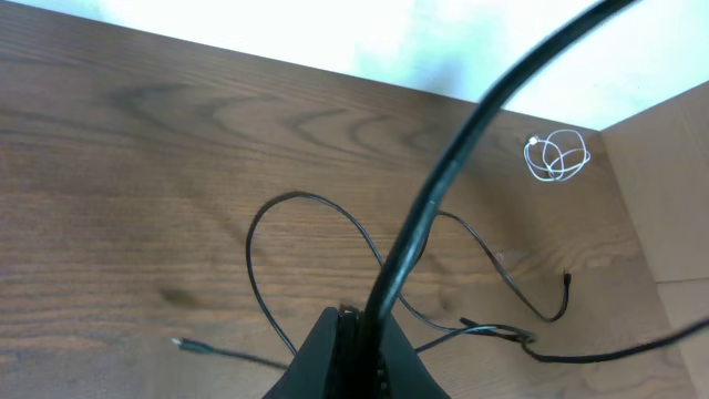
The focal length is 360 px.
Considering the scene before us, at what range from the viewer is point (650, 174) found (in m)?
0.877

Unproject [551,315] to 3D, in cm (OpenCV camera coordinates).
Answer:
(34.5, 20.6, 63.7)

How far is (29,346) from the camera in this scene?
0.975 feet

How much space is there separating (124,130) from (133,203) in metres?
0.084

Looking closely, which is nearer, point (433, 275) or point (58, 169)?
point (58, 169)

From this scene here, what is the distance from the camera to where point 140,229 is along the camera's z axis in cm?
36.4

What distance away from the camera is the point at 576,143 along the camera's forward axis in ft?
2.919

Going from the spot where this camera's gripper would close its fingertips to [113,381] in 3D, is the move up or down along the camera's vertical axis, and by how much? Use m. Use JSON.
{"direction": "down", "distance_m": 0.128}

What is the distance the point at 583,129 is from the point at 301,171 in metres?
0.819

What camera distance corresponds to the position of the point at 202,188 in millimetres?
407

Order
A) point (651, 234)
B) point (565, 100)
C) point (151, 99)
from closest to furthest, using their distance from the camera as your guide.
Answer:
point (151, 99)
point (565, 100)
point (651, 234)

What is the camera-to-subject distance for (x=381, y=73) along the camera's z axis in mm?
588

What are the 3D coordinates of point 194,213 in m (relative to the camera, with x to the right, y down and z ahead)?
(-0.179, 0.015, 0.395)

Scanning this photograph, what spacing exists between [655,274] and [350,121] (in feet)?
2.807

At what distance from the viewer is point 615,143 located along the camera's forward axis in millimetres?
949

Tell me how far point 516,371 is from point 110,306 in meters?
0.555

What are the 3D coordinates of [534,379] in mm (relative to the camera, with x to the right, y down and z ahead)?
(283, 287, 569)

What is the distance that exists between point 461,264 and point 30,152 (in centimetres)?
54.9

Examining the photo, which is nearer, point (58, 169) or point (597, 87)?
point (58, 169)

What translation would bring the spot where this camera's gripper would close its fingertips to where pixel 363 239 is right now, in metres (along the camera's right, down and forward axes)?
(0.010, 0.021, 0.399)

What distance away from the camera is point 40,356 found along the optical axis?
29.8cm

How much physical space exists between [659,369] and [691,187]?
16.12 inches

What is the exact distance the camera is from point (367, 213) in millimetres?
510

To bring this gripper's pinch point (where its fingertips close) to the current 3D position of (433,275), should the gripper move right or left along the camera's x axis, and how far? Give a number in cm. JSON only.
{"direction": "right", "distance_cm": 11.4}

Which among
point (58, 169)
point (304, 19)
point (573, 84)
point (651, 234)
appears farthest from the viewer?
point (651, 234)

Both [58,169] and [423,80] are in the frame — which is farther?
[423,80]

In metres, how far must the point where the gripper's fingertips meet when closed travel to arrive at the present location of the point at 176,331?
0.326
